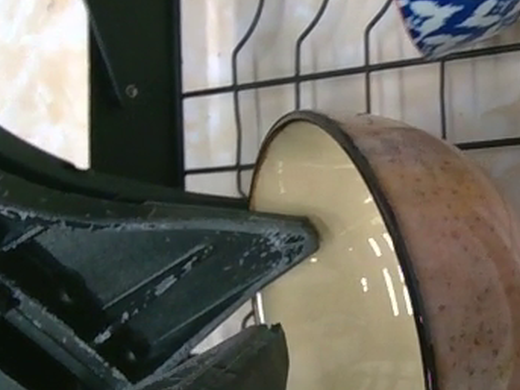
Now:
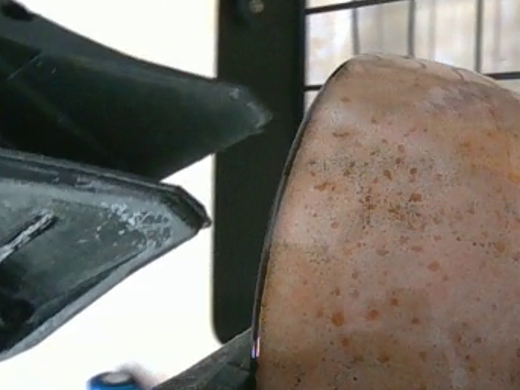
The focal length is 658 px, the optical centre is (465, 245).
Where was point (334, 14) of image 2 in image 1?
[210, 97]
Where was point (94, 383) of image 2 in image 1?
out of view
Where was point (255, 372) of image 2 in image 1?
on the gripper
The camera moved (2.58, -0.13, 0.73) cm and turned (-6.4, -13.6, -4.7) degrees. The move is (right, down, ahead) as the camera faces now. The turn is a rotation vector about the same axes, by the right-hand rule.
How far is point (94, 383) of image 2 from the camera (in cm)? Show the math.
Match in image 1: out of view, so can't triangulate
Estimated depth ≈ 47.6 cm
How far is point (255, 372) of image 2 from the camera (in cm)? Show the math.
Match in image 1: it moves with the camera, so can't triangulate
Estimated depth ≈ 11.4 cm
